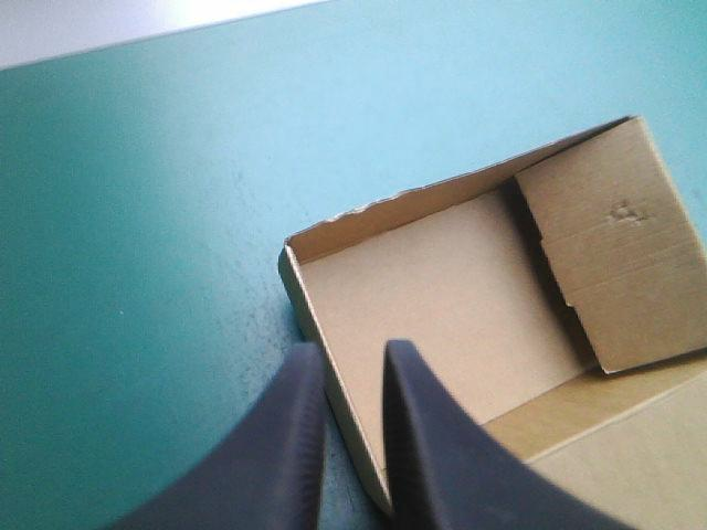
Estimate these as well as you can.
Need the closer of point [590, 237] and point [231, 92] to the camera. The nearer to the camera, of point [590, 237] and point [231, 92], is point [590, 237].
